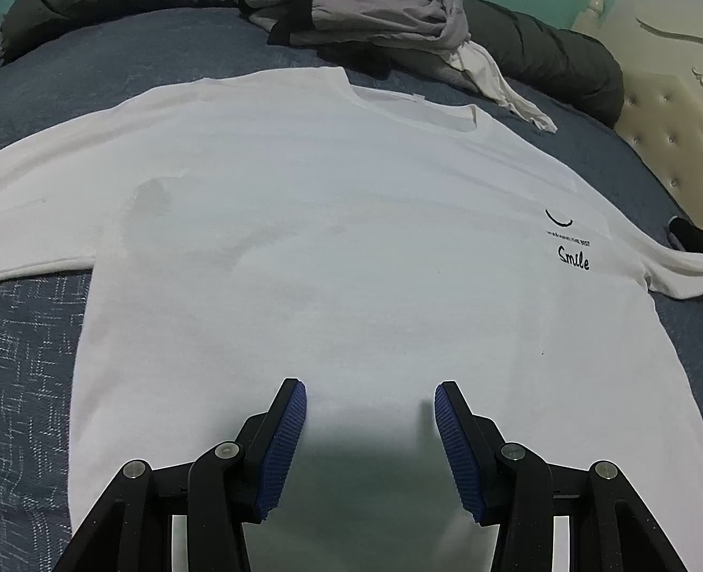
Let me know the depth of the spot at pixel (214, 119). [mm] Roughly is fine. Number only. 210
Using depth, how far is the spot at pixel (470, 244) from the spot at pixel (551, 440) in mm? Roughly is fine. Number only. 133
Depth order question: does the spot at pixel (395, 532) come after the spot at pixel (564, 150) going away from the camera? Nope.
What's the distance from my viewpoint to the spot at pixel (285, 99) in mm? Roughly is fine. Number only. 250
Distance, the spot at pixel (564, 150) to the spot at pixel (428, 247) in mm? Roughly is fine. Number only. 454
Estimate the distance that separates the spot at pixel (285, 99) and the spot at pixel (395, 532). [mm] Roughly is fine. Number only. 305
